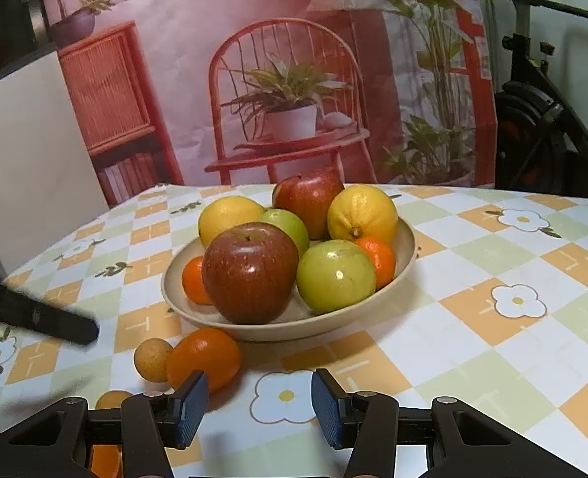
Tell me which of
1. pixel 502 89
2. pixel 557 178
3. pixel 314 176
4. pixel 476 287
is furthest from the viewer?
pixel 502 89

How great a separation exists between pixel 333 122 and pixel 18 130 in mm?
1030

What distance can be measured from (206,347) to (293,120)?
0.84 metres

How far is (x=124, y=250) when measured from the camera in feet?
1.36

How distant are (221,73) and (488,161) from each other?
0.90 m

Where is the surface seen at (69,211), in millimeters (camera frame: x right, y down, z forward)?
(-775, -119, 1108)

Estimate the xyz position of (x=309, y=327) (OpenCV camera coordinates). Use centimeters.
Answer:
(0.9, 4.7, 19.4)

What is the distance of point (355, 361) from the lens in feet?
0.63

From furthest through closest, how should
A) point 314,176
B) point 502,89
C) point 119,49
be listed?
point 502,89
point 119,49
point 314,176

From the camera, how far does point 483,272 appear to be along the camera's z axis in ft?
0.81

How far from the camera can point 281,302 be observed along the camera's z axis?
0.22m

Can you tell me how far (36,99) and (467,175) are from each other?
4.788ft

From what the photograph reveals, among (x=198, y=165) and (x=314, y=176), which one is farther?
(x=198, y=165)

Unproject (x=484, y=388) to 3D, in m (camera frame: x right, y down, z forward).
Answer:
(0.098, 0.071, 0.156)

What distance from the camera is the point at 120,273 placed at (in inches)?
14.12

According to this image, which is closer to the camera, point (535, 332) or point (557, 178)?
point (535, 332)

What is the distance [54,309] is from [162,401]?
95 millimetres

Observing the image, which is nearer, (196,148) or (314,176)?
(314,176)

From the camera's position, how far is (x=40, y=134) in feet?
3.25

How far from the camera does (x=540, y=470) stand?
47 mm

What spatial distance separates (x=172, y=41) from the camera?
0.77 metres

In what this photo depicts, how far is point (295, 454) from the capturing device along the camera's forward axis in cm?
14.5

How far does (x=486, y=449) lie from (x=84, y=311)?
338 millimetres
